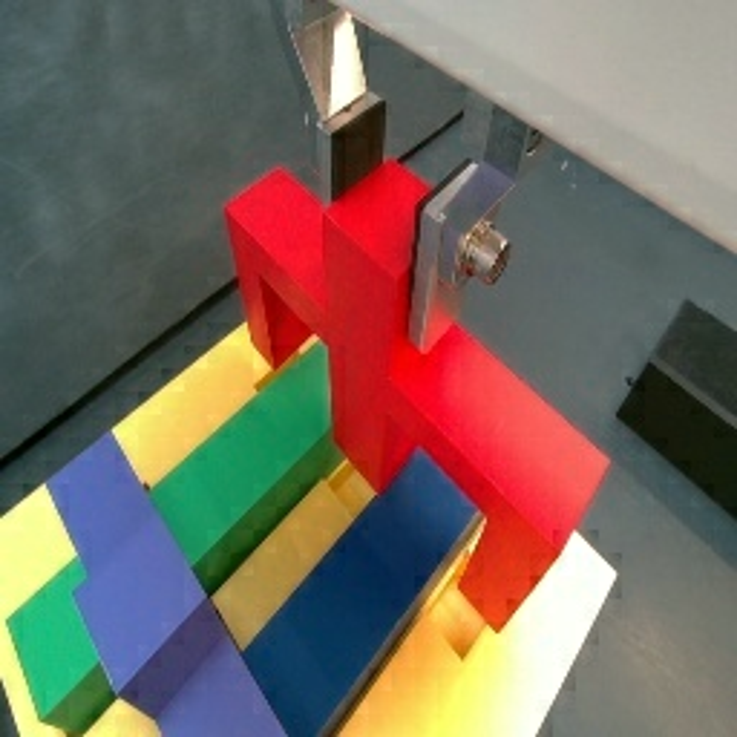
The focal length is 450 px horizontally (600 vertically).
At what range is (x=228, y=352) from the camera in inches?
11.05

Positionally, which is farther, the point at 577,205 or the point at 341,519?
the point at 577,205

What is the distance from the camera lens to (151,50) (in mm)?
337

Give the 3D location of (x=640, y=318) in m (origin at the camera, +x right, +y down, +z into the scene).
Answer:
(0.239, -0.034, 0.380)

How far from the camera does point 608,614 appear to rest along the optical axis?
0.265m

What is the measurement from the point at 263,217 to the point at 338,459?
0.361ft

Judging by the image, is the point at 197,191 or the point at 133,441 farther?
the point at 197,191

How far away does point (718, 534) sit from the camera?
29.1cm

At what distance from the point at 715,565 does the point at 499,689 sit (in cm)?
18.3

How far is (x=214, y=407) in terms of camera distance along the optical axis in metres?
0.262

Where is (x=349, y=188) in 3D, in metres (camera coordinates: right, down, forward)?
(-0.003, -0.044, 0.144)

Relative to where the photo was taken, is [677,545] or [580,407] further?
[580,407]

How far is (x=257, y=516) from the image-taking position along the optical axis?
21.5 cm

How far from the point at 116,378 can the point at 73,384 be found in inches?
1.13

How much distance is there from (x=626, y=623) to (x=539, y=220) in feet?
0.934

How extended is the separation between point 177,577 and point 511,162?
13.1cm

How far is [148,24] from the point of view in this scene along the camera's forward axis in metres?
0.335

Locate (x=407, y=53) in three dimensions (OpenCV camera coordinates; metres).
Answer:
(0.049, -0.248, 0.466)

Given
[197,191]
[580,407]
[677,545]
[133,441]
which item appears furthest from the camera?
[197,191]

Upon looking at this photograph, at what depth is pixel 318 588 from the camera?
190 millimetres

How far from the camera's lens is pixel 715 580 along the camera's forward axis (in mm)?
277

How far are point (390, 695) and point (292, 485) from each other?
0.084 meters

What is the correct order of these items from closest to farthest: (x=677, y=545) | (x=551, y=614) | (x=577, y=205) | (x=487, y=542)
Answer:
(x=487, y=542)
(x=551, y=614)
(x=677, y=545)
(x=577, y=205)
